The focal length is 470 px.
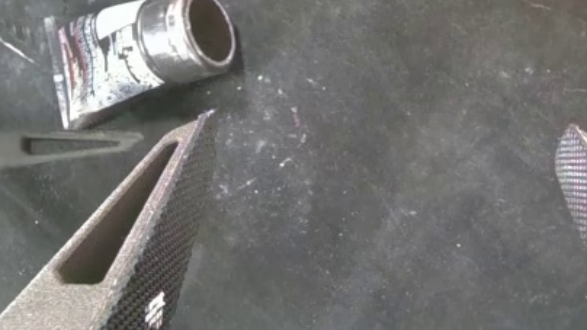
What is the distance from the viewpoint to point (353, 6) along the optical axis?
264 mm

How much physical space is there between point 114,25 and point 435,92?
18.1cm

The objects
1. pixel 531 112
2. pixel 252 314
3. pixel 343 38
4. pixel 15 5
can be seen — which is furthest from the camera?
pixel 15 5

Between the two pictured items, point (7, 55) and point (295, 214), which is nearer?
point (295, 214)

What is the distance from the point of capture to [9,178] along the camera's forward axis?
1.114 feet

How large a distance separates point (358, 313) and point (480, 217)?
0.089 metres

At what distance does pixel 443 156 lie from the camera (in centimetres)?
25.2

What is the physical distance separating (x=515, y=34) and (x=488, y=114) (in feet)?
0.145

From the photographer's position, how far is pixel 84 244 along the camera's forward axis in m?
0.093

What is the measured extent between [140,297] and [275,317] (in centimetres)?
21.0

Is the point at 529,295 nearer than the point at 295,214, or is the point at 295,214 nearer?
the point at 529,295

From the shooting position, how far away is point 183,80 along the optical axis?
27.0cm

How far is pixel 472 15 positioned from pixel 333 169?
4.50 inches

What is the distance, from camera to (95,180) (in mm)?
322

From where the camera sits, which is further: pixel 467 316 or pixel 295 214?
pixel 295 214

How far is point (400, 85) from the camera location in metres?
0.258

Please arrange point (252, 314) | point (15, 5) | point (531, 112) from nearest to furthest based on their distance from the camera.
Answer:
point (531, 112) → point (252, 314) → point (15, 5)

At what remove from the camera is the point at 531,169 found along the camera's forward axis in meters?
0.237

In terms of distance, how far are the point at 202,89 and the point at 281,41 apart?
0.057 meters

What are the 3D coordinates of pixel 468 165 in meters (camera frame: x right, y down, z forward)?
(0.095, 0.000, 0.248)

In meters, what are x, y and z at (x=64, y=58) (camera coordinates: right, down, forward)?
(-0.145, -0.068, 0.319)

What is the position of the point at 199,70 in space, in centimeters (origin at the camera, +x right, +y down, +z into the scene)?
(-4.9, -5.0, 26.0)

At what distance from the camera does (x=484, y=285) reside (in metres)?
0.248
